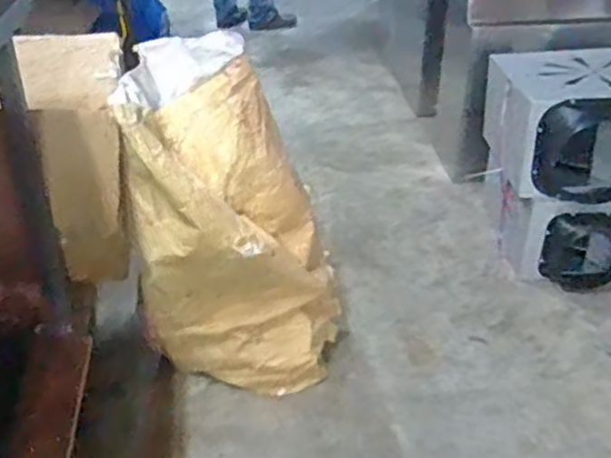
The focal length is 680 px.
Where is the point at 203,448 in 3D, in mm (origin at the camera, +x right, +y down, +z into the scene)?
(-182, 390, 1204)

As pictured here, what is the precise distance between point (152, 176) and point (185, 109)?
194 millimetres

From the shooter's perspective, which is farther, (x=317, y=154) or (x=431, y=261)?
(x=317, y=154)

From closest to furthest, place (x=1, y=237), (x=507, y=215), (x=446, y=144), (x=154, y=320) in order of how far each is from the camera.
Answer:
(x=1, y=237) → (x=154, y=320) → (x=507, y=215) → (x=446, y=144)

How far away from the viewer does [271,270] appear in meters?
1.25

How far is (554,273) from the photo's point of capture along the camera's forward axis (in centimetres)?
162.6

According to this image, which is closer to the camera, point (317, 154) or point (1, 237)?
point (1, 237)

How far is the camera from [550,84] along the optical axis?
160.3cm

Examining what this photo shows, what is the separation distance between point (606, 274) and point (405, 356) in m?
0.54

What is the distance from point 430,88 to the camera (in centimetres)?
239.1

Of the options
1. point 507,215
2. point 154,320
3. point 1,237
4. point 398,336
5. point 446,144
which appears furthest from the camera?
point 446,144

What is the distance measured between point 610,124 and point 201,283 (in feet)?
3.13

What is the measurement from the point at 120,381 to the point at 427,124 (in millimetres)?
1443

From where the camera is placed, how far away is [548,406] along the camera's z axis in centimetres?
133.8

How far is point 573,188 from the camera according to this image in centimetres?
159.2

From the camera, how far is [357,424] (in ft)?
4.14

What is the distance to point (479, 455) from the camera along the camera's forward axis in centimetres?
121.3

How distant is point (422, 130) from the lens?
2376 mm

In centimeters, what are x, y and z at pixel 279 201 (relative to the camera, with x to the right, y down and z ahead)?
(-5.0, -5.3, 130.3)

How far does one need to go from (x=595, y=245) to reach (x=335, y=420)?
76.2 cm

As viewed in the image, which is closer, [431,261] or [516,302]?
[516,302]

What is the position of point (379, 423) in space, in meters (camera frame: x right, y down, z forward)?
(0.136, 0.358, 1.263)

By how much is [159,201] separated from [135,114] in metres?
0.16
